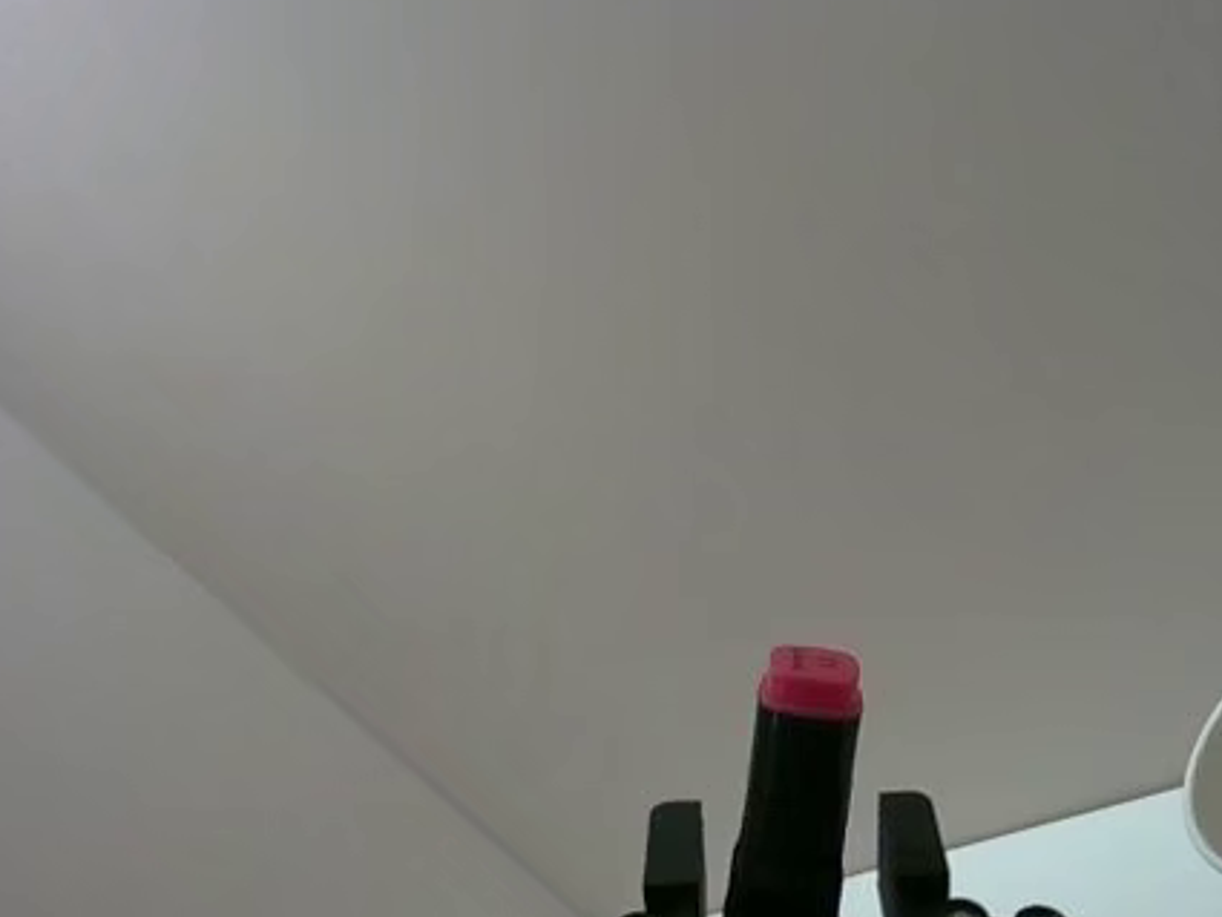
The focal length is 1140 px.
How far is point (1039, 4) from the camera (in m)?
0.30
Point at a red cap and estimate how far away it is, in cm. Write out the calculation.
Position in the image: (812, 679)
Endpoints: (763, 678), (858, 686)
Size in pixels = √((858 − 763)² + (686 − 678)²) = 95 px
Actual size ≈ 1.3 cm
Depth = focal length × actual size ÷ size in pixels = 1140 × 1.3 ÷ 95 = 15.6 cm
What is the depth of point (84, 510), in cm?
77.3
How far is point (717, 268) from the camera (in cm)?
41.8
